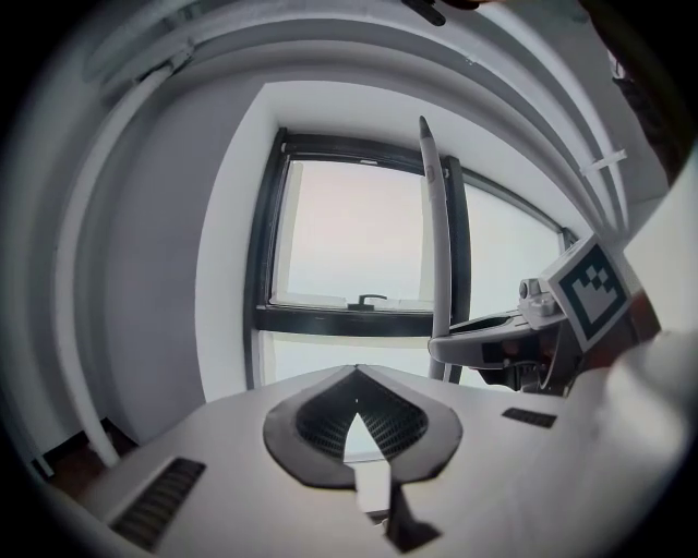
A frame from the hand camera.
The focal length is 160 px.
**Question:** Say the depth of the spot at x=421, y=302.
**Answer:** Somewhere near 76.2cm.

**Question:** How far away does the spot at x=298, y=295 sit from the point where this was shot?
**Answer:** 70.0cm, roughly.

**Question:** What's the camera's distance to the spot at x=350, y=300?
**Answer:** It's roughly 72.2cm from the lens.

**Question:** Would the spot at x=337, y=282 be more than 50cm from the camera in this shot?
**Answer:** Yes

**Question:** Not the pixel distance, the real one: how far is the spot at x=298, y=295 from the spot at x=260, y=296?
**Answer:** They're about 16.3cm apart.

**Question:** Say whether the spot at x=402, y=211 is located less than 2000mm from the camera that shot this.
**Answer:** Yes

